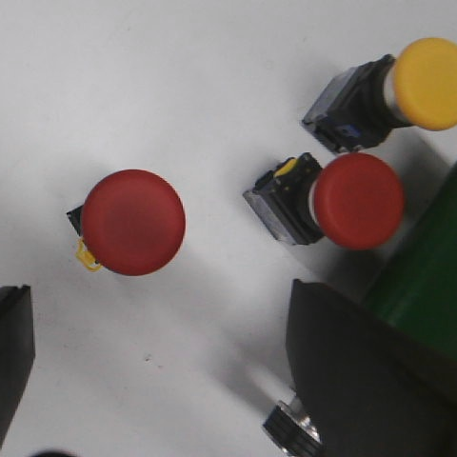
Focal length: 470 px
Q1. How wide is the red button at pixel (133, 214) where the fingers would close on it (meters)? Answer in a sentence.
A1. The real-world width of the red button at pixel (133, 214) is close to 0.037 m.

